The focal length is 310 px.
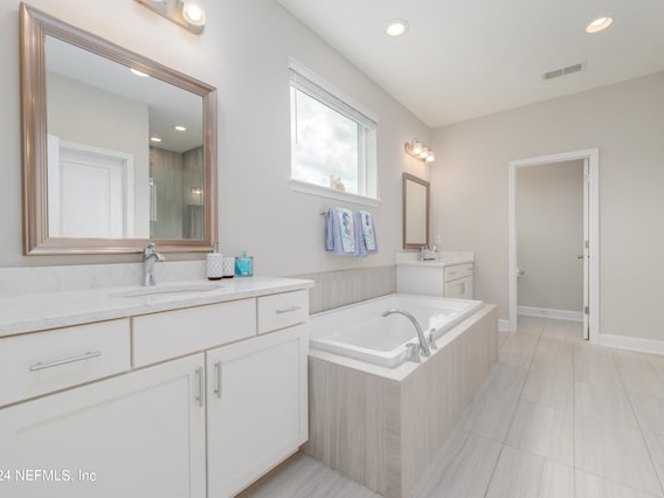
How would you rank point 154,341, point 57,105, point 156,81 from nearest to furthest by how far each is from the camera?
point 154,341 < point 57,105 < point 156,81

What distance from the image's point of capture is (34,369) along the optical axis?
74 cm

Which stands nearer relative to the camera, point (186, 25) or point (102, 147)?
point (102, 147)

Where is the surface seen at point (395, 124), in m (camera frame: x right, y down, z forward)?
(0.70, -1.35, 3.32)

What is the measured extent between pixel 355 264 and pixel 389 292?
0.69 metres

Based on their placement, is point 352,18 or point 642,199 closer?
point 352,18

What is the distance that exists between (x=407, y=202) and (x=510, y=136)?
146cm

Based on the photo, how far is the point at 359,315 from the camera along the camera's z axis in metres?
2.51

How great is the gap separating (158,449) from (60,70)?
55.4 inches

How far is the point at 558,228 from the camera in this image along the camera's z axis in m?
4.22

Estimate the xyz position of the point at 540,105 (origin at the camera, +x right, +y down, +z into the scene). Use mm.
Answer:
(2330, -1592, 3350)

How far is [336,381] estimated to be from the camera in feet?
4.66

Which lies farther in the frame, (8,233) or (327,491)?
(327,491)

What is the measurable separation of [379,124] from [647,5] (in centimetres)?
198

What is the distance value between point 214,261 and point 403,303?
75.1 inches

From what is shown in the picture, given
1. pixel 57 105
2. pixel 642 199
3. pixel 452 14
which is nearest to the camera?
pixel 57 105

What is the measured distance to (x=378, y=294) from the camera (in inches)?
118

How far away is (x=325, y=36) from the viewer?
2354 mm

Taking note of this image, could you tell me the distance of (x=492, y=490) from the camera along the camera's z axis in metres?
1.29

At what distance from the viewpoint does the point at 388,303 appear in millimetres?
2880

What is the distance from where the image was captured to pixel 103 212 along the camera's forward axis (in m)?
1.32

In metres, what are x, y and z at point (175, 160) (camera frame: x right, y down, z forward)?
(-0.76, -0.43, 1.55)

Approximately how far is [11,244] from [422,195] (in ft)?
11.9
